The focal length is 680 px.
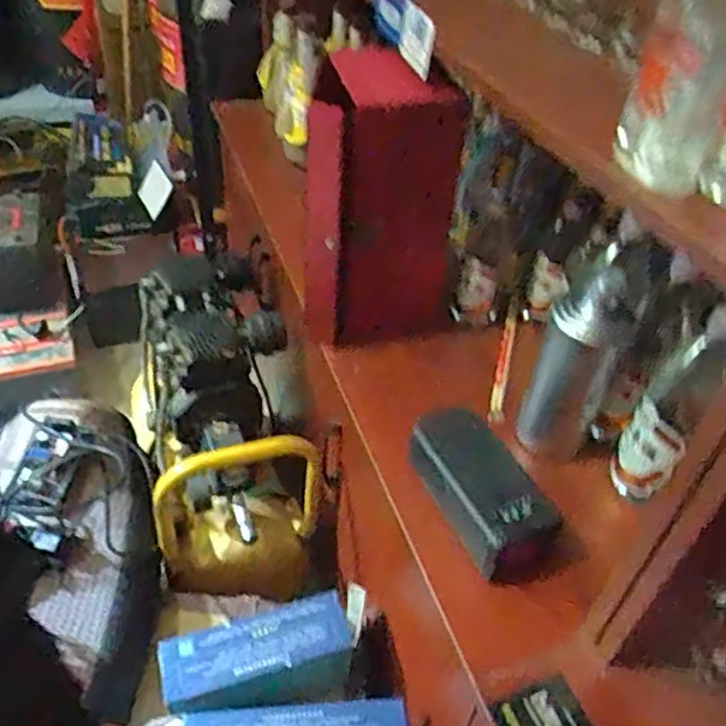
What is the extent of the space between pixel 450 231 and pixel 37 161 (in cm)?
132.8

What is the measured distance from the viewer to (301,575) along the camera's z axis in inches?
41.57

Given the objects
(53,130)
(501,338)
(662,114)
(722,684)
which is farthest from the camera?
(53,130)

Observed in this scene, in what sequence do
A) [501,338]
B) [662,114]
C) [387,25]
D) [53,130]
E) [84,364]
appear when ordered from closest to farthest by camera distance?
1. [662,114]
2. [387,25]
3. [501,338]
4. [84,364]
5. [53,130]

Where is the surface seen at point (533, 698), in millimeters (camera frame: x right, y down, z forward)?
(130, 256, 516)

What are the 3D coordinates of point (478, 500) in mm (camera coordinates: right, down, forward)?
(103, 122, 601)

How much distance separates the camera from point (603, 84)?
2.063 ft

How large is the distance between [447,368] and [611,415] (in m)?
0.197

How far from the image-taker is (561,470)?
0.711 meters

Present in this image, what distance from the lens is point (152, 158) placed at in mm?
1590

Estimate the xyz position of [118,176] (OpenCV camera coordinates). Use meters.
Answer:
(-0.564, -0.431, 1.557)

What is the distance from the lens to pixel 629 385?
2.163 ft

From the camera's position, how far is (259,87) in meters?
1.264

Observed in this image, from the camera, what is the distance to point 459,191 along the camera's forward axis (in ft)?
2.924

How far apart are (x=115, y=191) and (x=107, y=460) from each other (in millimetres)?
887

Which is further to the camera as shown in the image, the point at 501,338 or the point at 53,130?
the point at 53,130

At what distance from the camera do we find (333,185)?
2.243 feet

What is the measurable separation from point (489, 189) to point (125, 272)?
1.055 m

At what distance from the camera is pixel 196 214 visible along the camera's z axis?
1542 mm

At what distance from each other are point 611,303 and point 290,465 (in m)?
0.568

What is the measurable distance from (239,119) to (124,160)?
0.406 meters

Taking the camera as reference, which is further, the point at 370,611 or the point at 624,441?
the point at 370,611

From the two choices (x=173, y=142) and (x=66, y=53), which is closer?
(x=173, y=142)
